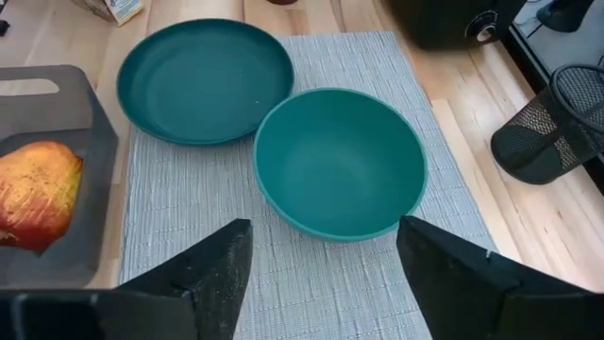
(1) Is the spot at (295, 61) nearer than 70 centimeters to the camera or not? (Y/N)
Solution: Y
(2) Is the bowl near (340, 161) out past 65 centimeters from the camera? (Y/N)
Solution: N
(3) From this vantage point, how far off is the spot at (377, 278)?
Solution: 28.3 centimeters
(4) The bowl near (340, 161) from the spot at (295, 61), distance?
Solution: 17.2 centimeters
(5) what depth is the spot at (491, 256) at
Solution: 7.1 centimeters
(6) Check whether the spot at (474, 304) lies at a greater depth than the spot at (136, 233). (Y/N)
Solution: N
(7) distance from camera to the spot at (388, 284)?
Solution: 28.1 centimeters
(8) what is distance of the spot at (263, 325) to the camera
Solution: 25.7 centimeters
